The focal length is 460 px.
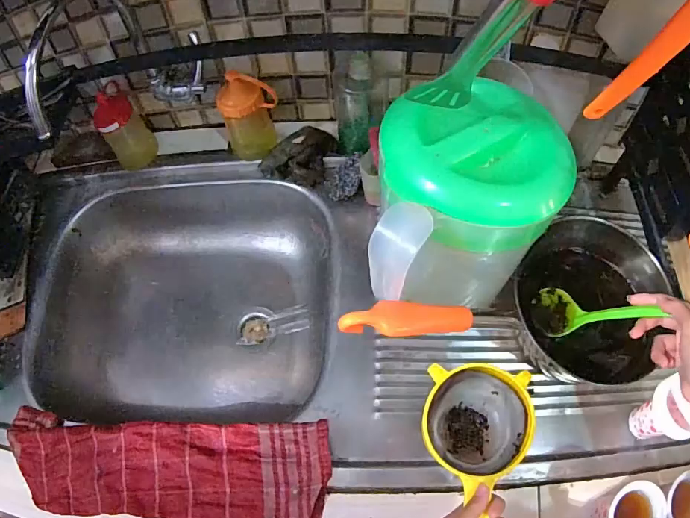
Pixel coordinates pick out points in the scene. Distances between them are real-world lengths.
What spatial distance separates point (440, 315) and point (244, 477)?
0.897ft

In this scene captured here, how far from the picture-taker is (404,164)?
0.32 m

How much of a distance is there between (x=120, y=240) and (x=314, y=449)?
516 millimetres

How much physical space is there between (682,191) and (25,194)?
93.7 centimetres

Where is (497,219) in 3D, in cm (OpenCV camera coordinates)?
(11.5, -3.2, 33.6)

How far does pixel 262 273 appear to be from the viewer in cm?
71.6

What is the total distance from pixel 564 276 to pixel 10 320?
0.77 meters

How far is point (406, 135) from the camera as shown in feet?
1.07

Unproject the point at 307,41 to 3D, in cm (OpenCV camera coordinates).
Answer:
(-5.3, -28.3, 54.8)

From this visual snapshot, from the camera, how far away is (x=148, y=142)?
2.178 ft

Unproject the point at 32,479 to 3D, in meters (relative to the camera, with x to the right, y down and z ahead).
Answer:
(-0.413, 0.262, 0.438)

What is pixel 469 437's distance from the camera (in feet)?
1.30

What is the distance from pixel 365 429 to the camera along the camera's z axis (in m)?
0.48

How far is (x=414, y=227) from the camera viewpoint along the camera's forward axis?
304mm

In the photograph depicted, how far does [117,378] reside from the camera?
0.64 metres

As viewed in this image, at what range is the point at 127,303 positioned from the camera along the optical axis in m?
0.70

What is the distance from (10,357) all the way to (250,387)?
0.38m
